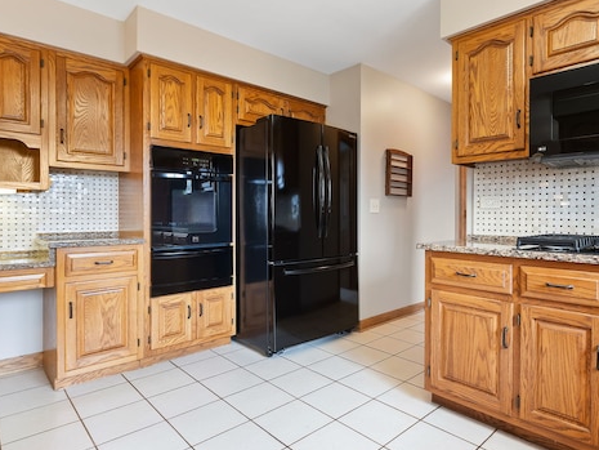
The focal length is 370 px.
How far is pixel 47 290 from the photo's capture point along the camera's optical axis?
9.15 ft

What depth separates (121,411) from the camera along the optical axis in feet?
7.25

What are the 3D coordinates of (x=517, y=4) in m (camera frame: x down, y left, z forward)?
(-1.22, -1.21, 1.93)

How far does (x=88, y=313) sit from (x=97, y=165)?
1.10 m

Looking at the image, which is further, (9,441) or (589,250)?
(9,441)

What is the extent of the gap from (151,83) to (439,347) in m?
2.71

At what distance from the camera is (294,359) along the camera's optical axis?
2937 mm

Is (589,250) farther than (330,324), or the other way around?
(330,324)

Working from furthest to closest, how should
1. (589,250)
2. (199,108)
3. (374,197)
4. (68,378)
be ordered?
(374,197) → (199,108) → (68,378) → (589,250)

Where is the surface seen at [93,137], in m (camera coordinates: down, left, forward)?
(-0.66, 1.54, 2.94)

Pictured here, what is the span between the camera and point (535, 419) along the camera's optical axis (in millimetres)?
1671

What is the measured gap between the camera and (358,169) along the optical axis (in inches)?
138

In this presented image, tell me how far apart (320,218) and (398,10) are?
1.68m

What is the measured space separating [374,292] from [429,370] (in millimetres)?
1589

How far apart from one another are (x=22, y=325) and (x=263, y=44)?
289 centimetres

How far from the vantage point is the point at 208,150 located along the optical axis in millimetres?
3132

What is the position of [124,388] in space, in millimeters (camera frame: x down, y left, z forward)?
(1060, 1122, 2519)

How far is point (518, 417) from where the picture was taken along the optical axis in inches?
68.2

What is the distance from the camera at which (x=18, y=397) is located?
2438 mm

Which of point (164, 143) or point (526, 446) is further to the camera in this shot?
point (164, 143)

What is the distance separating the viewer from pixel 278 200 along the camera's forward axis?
2957mm

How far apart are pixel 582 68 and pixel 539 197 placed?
2.48 feet

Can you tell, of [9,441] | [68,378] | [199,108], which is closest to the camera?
[9,441]
